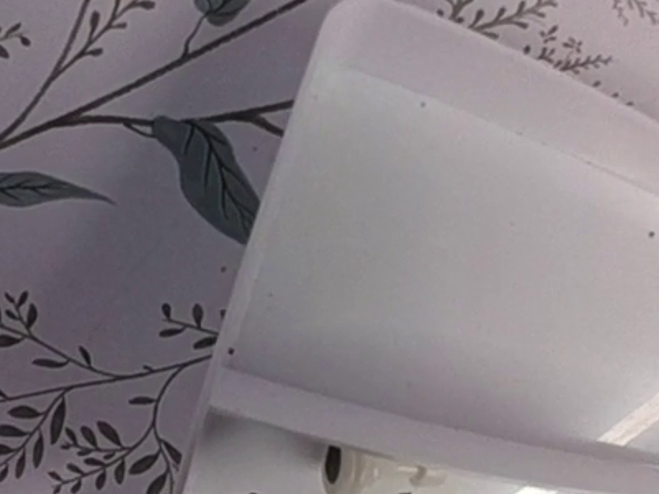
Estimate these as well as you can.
The actual distance between the point at (415, 23) and the tray near (547, 277) is close to 7.2 centimetres.
The camera is separated from the tray near (547, 277) by 13.7 centimetres.
The camera sees the point at (415, 23) at a depth of 13.2 centimetres.
Along the camera's viewing axis, the point at (526, 358) is 13.6 centimetres out.
Relative to the camera, the point at (638, 259) sits at a depth of 14.0 centimetres.
The camera depth at the point at (389, 173) is 13.1 centimetres.
The point at (55, 104) is at a depth of 12.4 centimetres.
Along the camera's viewing axis, the point at (312, 206) is 12.9 centimetres out.
